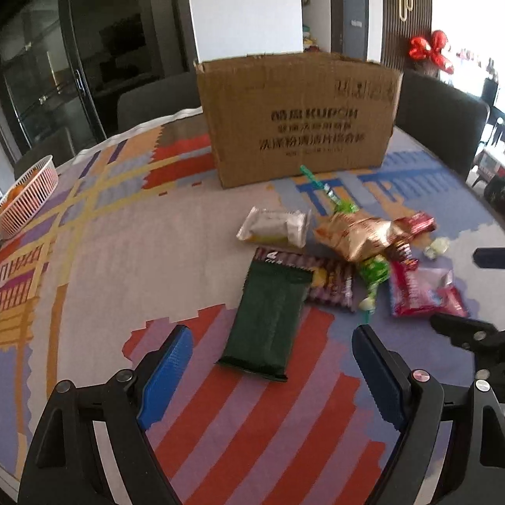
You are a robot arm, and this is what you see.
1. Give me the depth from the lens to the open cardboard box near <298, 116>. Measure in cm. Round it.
22 cm
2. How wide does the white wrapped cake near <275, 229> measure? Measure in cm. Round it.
3 cm
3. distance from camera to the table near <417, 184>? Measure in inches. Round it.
11 in
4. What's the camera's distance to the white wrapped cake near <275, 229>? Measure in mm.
208 mm
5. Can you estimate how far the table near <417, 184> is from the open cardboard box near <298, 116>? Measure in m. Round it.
0.19 m
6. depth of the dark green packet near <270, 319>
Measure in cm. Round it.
17 cm
